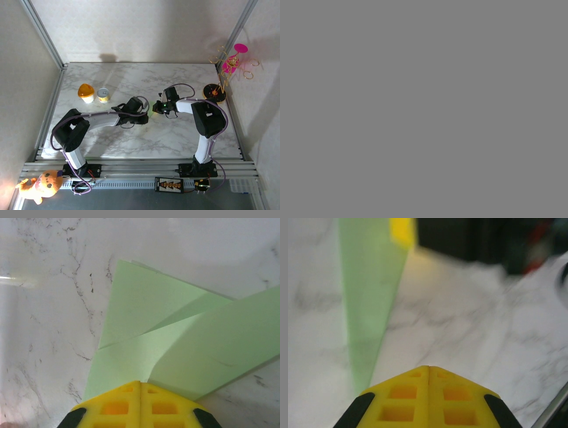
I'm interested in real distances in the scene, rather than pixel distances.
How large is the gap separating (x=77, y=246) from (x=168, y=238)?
7.2 cm

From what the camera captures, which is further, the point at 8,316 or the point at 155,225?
the point at 8,316

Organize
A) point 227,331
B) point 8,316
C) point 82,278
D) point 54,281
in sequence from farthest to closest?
point 8,316 > point 54,281 > point 82,278 > point 227,331

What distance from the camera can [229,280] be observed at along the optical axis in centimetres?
6.3

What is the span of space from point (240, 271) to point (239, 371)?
36mm

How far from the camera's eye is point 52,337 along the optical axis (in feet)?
0.512

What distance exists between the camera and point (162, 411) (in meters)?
0.072

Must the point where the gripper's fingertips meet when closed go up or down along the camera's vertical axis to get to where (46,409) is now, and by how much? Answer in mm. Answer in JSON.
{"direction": "down", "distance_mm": 56}

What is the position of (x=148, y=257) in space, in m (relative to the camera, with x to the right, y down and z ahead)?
(0.004, -0.033, 0.083)

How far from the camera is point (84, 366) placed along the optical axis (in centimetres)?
12.9

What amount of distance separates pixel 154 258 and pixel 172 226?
0.049 ft

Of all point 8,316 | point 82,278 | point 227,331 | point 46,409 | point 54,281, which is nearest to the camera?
point 227,331

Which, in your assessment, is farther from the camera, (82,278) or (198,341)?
(82,278)

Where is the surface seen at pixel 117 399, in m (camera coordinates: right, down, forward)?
(-0.009, 0.031, 0.071)

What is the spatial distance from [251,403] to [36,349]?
0.195 metres

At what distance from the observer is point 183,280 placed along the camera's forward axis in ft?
0.242

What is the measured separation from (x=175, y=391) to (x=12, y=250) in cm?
23.3

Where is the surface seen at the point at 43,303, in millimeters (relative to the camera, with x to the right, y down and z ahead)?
(-91, -20, 161)

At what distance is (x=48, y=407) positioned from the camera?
0.181 metres

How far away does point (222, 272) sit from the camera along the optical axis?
0.211 ft

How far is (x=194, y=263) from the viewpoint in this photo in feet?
0.230

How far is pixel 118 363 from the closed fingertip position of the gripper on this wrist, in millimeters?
21

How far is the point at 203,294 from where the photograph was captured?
6.7 cm

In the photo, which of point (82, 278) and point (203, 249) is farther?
point (82, 278)

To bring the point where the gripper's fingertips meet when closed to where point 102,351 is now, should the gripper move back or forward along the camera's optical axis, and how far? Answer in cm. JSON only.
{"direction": "forward", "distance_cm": 1.8}

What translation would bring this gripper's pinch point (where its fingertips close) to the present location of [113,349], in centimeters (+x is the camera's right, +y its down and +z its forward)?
(-1.6, -2.1, 1.0)
